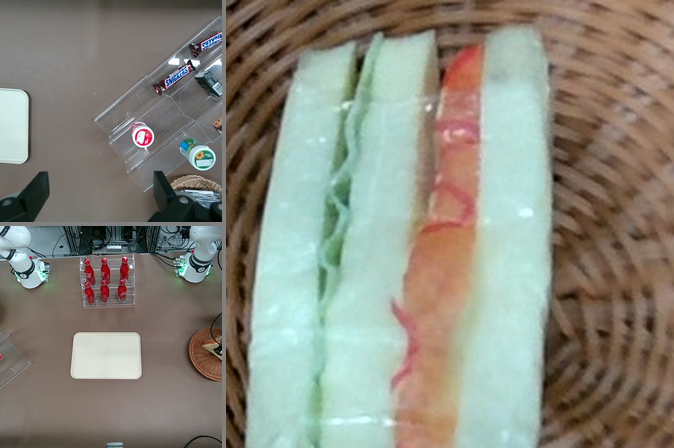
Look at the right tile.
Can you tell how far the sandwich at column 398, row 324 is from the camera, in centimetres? 13.0 centimetres
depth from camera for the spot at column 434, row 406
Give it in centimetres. 12.5 centimetres
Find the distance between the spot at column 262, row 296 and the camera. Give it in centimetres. 13.5 centimetres
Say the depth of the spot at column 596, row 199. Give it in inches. 7.6 inches
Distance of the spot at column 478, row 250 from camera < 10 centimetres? Nope
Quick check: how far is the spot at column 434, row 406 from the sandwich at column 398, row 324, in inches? 0.6 inches
